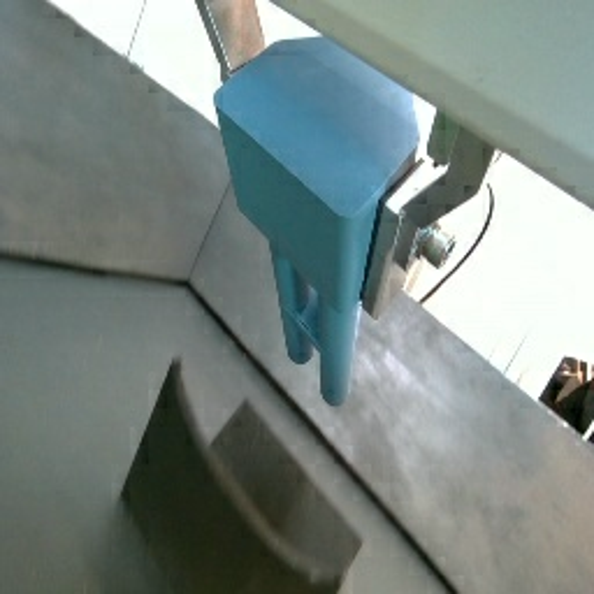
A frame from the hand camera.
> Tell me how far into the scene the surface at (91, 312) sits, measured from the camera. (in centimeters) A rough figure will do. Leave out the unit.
33
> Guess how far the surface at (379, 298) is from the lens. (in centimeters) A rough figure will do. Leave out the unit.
13
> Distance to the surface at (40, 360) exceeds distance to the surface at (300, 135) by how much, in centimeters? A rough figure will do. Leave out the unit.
14
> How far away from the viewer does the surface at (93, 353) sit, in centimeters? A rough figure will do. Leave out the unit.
29
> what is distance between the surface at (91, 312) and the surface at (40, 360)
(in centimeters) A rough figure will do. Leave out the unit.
8
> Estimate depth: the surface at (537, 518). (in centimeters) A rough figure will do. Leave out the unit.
36
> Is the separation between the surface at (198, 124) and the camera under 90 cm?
yep
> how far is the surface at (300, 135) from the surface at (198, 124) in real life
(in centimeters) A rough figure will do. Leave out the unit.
47
